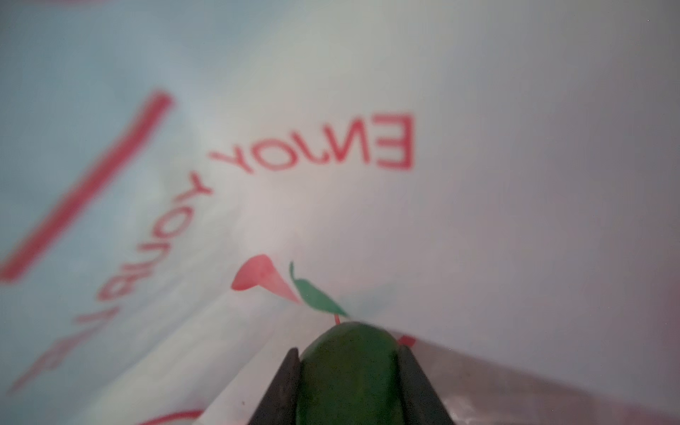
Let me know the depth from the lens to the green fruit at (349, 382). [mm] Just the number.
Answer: 78
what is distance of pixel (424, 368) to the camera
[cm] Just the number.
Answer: 12.3
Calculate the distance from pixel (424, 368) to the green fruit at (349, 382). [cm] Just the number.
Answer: 6.4
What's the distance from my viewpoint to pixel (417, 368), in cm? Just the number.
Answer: 8.0
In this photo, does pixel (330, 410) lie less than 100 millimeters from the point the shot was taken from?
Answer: Yep
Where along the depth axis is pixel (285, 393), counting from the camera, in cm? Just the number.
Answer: 7.1
